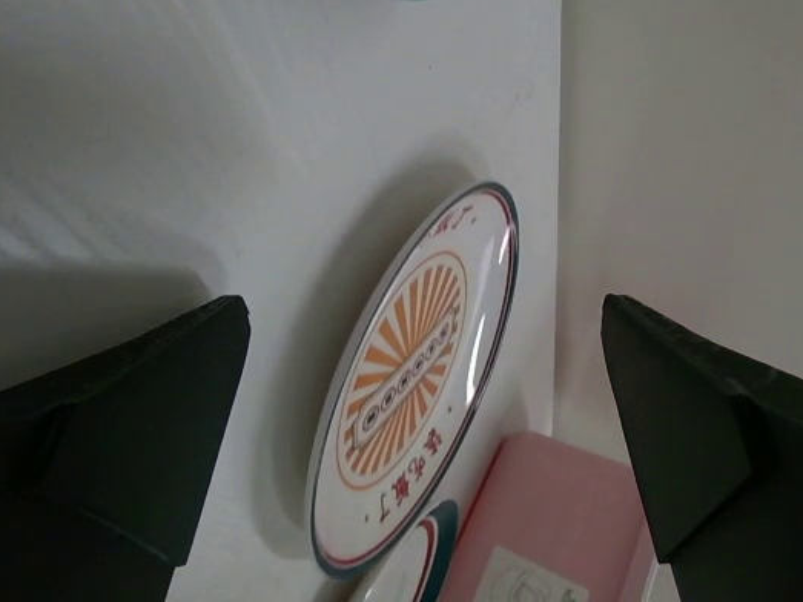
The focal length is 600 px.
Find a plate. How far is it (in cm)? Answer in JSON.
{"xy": [419, 357], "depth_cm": 27.7}
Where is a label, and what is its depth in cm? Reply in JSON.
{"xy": [512, 578], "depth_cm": 46.9}
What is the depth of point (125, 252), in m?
0.122
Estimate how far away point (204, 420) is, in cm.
12.4
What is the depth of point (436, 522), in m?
0.376
